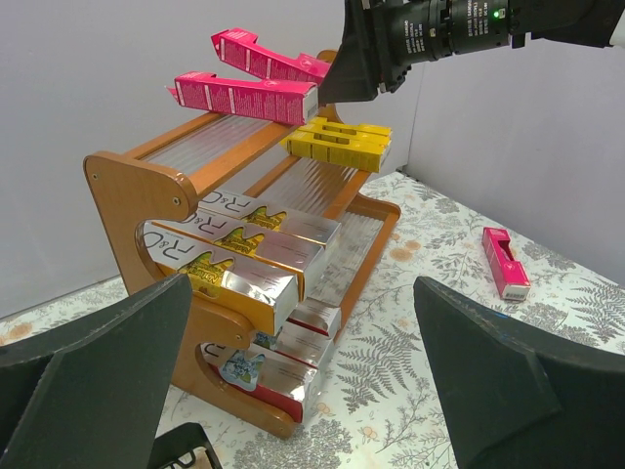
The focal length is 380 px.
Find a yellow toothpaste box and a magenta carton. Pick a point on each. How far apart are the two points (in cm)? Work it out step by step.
Yellow toothpaste box: pixel (259, 290), depth ≈ 33.4 cm
Magenta carton: pixel (235, 44), depth ≈ 45.4 cm
Gap in the image plane ≈ 28.0 cm
Depth gap = 45.4 - 33.4 = 12.0 cm
Total distance = √(gap in the image plane² + depth gap²) = √(28.0² + 12.0²) = 30.5 cm
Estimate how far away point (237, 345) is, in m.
0.360
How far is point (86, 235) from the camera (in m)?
0.597
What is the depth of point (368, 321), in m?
0.567
